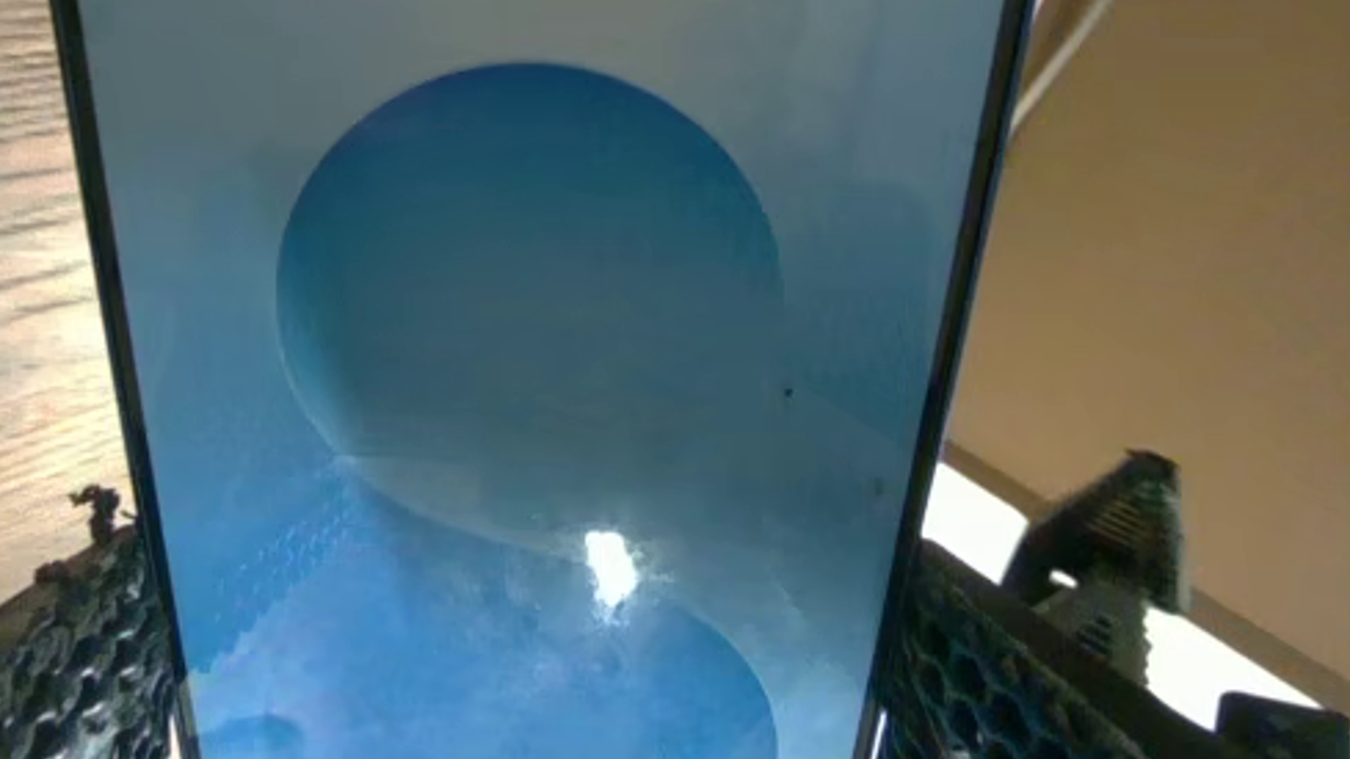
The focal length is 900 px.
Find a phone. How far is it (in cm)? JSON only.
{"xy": [528, 269], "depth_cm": 8.0}
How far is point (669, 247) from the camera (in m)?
0.079
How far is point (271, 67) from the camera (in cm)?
7.5
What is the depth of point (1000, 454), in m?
0.865
